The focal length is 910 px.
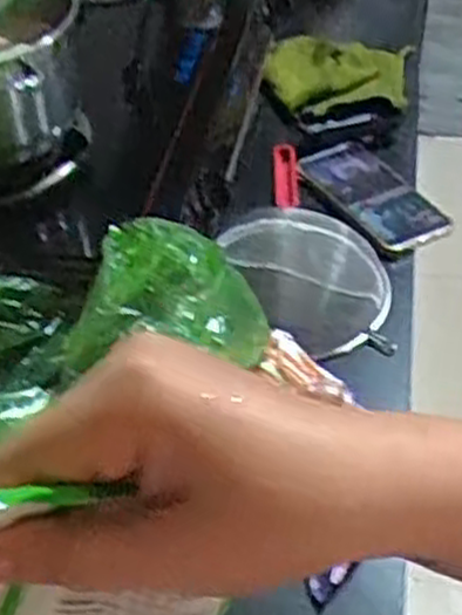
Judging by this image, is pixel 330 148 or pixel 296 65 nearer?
pixel 330 148

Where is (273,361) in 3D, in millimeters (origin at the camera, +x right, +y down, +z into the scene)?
(32, 40, 679)

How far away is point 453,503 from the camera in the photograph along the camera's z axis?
10.49 inches

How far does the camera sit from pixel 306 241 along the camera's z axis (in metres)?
0.82

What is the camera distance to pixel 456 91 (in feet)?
8.93

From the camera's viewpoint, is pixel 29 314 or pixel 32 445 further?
pixel 29 314

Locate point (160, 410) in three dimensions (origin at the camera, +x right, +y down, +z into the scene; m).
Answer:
(-0.018, 0.027, 0.235)

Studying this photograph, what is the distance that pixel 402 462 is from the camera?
26.4cm

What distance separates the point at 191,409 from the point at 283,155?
79.3cm

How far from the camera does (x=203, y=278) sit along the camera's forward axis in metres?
0.67

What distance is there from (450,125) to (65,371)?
2.23 meters

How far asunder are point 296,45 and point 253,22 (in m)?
0.07

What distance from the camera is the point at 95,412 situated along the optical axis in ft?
0.77

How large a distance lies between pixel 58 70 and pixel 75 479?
65.4 cm

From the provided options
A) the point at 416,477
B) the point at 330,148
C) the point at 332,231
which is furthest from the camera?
the point at 330,148

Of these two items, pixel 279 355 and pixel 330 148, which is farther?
pixel 330 148

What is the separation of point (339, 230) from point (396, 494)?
0.59 meters

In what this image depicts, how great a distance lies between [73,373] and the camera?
647mm

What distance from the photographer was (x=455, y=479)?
27.0 cm

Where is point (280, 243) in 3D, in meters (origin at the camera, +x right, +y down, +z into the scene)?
(0.043, -0.055, 0.816)

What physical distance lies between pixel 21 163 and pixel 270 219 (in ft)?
0.74

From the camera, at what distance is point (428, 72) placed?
9.006ft

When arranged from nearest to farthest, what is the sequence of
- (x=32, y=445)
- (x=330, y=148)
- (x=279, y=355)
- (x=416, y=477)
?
(x=32, y=445)
(x=416, y=477)
(x=279, y=355)
(x=330, y=148)
